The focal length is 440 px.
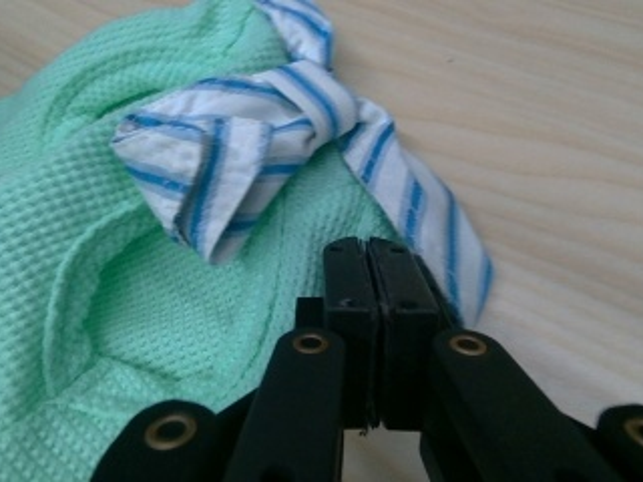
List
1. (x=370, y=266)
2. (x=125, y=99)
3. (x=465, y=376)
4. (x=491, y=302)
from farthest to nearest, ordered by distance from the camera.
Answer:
(x=125, y=99)
(x=491, y=302)
(x=370, y=266)
(x=465, y=376)

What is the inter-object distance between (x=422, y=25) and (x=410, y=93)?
36 millimetres

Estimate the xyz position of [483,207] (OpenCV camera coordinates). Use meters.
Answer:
(0.049, -0.010, 0.133)

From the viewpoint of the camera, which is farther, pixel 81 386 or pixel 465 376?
pixel 81 386

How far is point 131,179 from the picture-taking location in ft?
0.359

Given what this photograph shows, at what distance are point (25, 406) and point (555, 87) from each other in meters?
0.182

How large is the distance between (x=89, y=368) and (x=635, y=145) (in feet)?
0.559

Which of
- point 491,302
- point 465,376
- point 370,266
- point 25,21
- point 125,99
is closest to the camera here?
point 465,376

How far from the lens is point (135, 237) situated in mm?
114

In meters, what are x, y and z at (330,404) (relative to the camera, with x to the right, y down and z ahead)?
(0.001, 0.021, 0.056)

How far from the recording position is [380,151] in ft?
0.418

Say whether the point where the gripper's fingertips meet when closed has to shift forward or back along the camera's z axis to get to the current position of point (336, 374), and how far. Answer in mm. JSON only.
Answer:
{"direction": "back", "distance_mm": 50}

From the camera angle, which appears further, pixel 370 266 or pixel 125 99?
pixel 125 99

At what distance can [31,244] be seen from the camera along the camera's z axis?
0.307 ft

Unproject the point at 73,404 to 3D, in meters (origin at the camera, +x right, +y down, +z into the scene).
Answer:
(-0.055, 0.036, 0.095)

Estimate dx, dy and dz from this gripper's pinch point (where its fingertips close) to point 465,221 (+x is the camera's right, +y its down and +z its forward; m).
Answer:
(0.030, -0.012, 0.005)

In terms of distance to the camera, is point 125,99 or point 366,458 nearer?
point 366,458

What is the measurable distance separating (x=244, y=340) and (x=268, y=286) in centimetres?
1.5

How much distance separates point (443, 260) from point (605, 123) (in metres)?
0.090

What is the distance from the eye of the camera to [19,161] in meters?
0.137

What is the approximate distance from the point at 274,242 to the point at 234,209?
0.052 feet

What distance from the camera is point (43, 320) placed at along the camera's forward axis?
0.096m

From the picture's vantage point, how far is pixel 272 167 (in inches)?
4.48

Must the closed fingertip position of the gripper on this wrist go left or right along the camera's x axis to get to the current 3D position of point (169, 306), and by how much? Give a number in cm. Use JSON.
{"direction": "left", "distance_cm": 4.5}

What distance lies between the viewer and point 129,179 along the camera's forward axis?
0.358 feet

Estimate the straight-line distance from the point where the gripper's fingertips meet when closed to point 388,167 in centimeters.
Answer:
3.0

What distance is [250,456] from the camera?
0.048 meters
